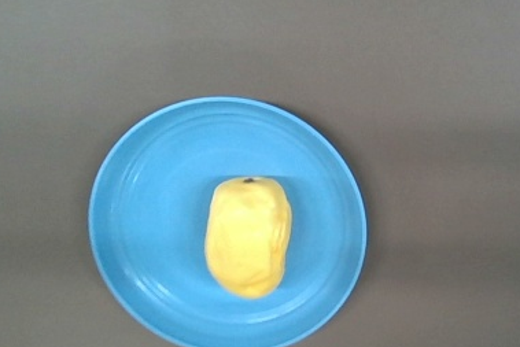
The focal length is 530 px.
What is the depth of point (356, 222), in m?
0.389
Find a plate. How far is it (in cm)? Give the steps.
Pixel: (157, 180)
Edges: (89, 226), (365, 226)
Span in pixels = 365 - 89 = 276 px
True span ~ 20.0 cm
Depth = focal length * true span / span in pixels = 530 * 20.0 / 276 = 38.4 cm
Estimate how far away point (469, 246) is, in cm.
41.0
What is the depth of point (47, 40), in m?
0.360
